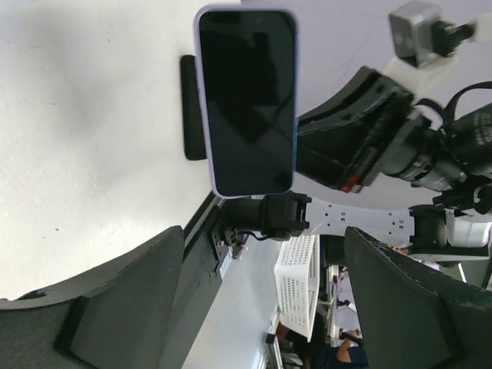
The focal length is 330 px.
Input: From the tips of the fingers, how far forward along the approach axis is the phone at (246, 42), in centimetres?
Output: Still 13.9 centimetres.
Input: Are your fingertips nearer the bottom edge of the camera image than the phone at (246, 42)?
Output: Yes.
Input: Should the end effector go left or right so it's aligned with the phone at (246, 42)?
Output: Left, judging by the image.
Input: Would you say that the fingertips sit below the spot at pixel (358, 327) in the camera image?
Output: No.
